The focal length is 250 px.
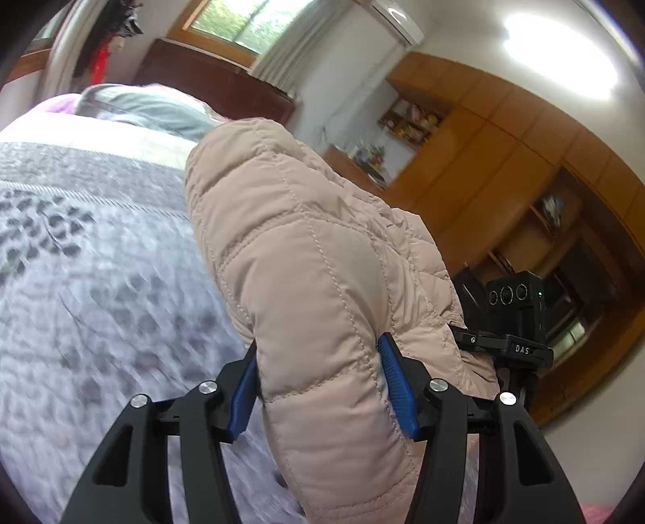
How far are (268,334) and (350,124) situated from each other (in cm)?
329.8

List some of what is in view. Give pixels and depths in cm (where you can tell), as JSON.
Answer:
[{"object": "grey patterned bedspread", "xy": [89, 250]}, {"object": "beige quilted puffer jacket", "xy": [323, 258], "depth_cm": 10.1}]

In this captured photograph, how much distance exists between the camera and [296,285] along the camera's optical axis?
0.096 metres

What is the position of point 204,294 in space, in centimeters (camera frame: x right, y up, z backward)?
(-13.2, -2.2, -25.3)

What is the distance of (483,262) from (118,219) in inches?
82.91

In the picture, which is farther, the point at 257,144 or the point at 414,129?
the point at 414,129

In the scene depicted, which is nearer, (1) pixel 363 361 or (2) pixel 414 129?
(1) pixel 363 361

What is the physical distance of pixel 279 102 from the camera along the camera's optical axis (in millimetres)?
2119

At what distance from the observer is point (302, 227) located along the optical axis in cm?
10.6

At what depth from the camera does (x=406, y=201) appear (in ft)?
6.641

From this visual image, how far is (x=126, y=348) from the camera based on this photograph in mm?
156

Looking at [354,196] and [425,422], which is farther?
[354,196]

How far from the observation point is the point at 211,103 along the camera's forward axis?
1826 mm

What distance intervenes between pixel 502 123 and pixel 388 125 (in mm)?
1661

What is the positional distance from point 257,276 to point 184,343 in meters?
0.157

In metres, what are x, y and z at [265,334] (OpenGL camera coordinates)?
(-0.022, -0.023, -0.092)

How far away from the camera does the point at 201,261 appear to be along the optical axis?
283 mm

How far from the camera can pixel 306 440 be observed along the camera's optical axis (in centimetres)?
7.7
